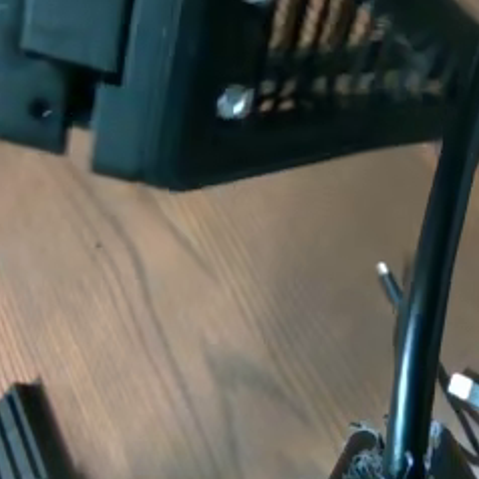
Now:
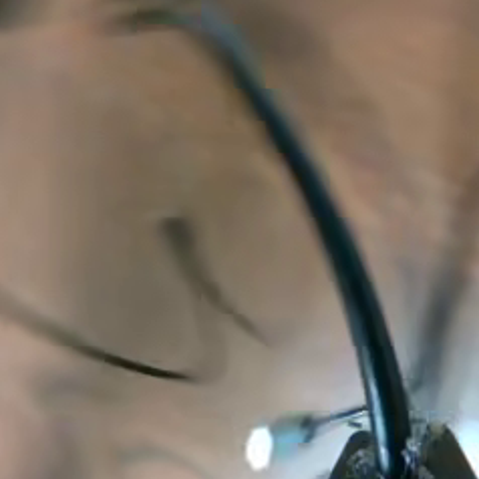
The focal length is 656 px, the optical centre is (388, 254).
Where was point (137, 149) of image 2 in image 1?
[398, 169]
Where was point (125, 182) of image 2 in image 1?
[376, 197]
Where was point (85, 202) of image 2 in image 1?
[325, 202]
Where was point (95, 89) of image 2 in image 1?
hidden
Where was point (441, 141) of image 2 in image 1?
out of view
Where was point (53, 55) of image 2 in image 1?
hidden
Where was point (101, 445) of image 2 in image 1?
[270, 452]
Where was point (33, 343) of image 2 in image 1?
[227, 322]
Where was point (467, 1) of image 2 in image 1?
out of view
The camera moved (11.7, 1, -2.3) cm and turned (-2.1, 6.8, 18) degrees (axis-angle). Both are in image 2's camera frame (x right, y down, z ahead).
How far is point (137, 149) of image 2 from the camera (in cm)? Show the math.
Same point in image 1: (398, 169)
Lens distortion: small
Without the rotation = (398, 169) rotated by (2.1, -6.8, -18) degrees = (290, 157)
Disparity in x = 290 − 137 = 153 px
Pixels from centre = 290 − 388 = -98 px
Depth = (focal length × move right − pixels from centre × move ahead) / disparity = (656 × 11.7 − (-98) × (-2.3)) / 153 = (7675.2 − 225.4) / 153 = 7449.8 / 153 = 48.7 cm
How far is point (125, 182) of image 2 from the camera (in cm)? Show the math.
Same point in image 1: (376, 197)
Lens distortion: small
Without the rotation = (376, 197) rotated by (2.1, -6.8, -18) degrees = (278, 191)
Disparity in x = 278 − 125 = 153 px
Pixels from centre = 278 − 388 = -110 px
Depth = (focal length × move right − pixels from centre × move ahead) / disparity = (656 × 11.7 − (-110) × (-2.3)) / 153 = (7675.2 − 253) / 153 = 7422.2 / 153 = 48.5 cm
